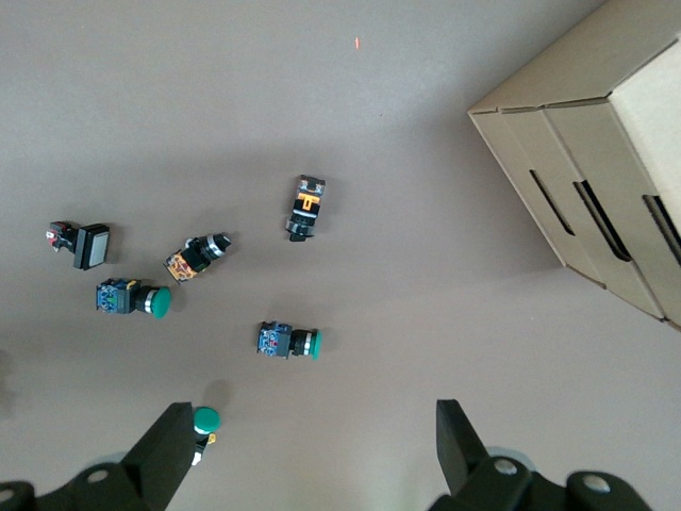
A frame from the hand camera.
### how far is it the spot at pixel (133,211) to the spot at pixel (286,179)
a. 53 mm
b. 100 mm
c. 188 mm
c

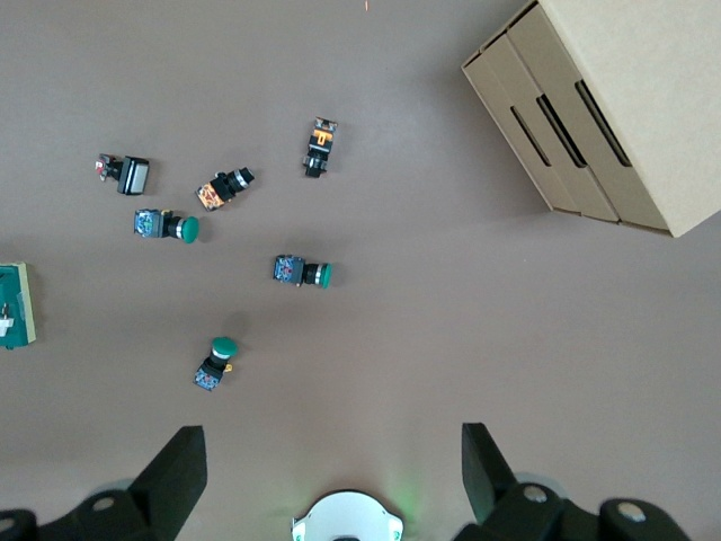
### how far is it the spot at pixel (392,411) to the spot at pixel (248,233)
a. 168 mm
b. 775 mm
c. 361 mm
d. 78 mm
c

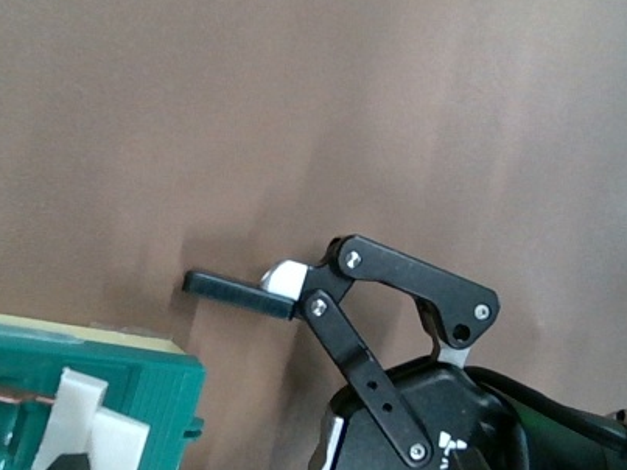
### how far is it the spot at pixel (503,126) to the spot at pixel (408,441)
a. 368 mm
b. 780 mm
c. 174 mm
c

